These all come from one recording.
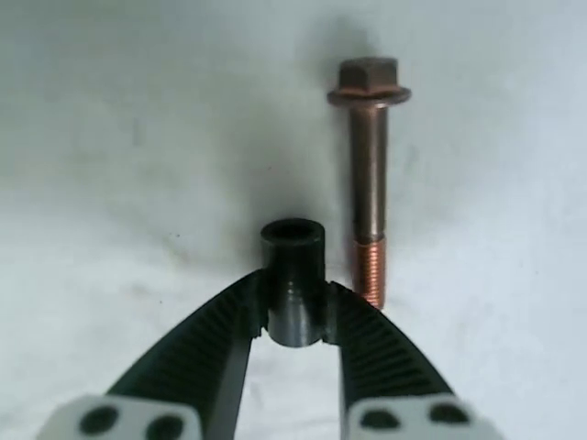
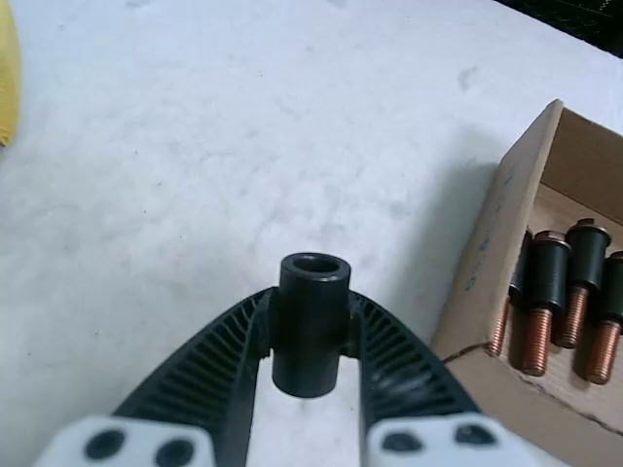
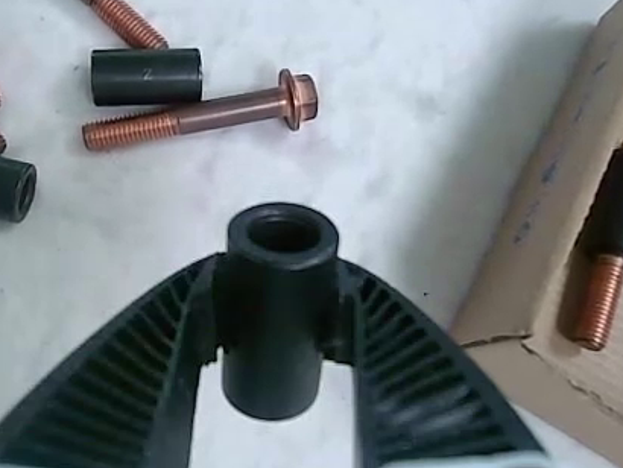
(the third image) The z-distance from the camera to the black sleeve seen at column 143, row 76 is 20 centimetres.
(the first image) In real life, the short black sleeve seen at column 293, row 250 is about 4 centimetres long.
